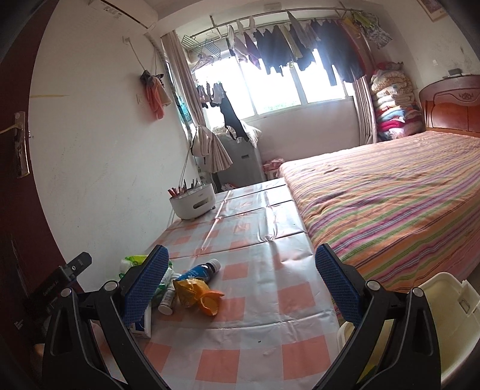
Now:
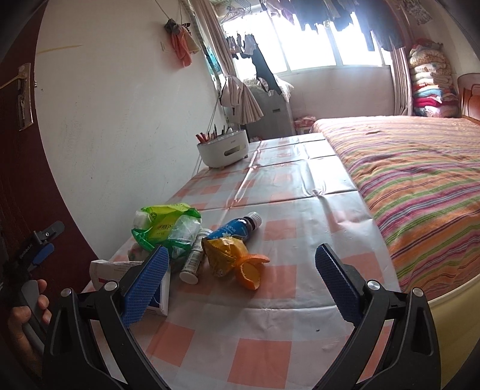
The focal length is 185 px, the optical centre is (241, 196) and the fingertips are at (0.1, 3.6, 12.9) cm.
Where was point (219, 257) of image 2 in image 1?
[185, 293]
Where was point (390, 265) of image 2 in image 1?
[322, 291]
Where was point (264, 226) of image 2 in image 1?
[223, 269]
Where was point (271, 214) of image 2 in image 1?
[230, 259]
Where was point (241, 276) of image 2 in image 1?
[202, 306]
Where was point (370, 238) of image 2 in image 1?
[307, 272]
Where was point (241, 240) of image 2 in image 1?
[203, 281]
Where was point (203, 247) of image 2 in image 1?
[175, 287]
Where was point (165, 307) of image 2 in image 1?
[148, 331]
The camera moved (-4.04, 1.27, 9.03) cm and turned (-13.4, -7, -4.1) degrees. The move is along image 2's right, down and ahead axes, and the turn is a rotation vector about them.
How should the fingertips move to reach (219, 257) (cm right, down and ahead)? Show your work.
Same point in image 1: (185, 293)
Lens distortion: too large to triangulate
Depth ≈ 22.7 cm
Right of the camera ≈ -2.8 cm
Down from the camera ≈ 7.8 cm
From the fingertips = (right, down, depth) − fingertips = (-2.8, 7.8, 22.7) − (0.1, 3.6, 12.9) = (-2.9, 4.2, 9.8) cm
Between the fingers? no
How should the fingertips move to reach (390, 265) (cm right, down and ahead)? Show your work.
Same point in image 1: (322, 291)
Lens distortion: too large to triangulate
Depth ≈ 16.7 cm
Right of the camera ≈ 19.3 cm
Down from the camera ≈ 8.9 cm
From the fingertips = (right, down, depth) − fingertips = (19.3, 8.9, 16.7) − (0.1, 3.6, 12.9) = (19.2, 5.3, 3.8) cm
Between the fingers? no
